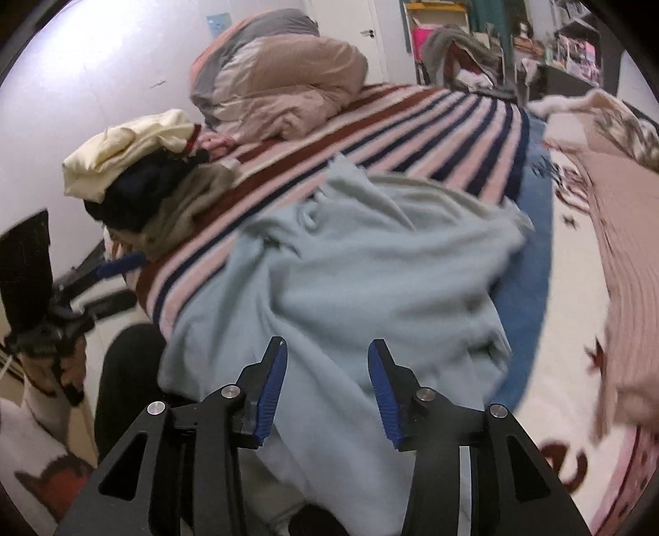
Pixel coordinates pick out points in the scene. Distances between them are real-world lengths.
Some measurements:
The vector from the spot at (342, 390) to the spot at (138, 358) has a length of 28.7 centimeters.
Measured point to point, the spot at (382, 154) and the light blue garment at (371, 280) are 35.9 centimeters apart.
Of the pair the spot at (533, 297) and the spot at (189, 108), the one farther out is the spot at (189, 108).
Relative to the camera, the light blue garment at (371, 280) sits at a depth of 22.0 centimeters.
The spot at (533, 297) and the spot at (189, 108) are 267.1 centimeters apart.
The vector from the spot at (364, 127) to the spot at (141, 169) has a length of 54.1 centimeters.
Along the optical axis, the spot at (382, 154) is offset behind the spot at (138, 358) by 19.1 centimeters.
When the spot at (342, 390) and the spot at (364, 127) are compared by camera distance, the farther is the spot at (364, 127).
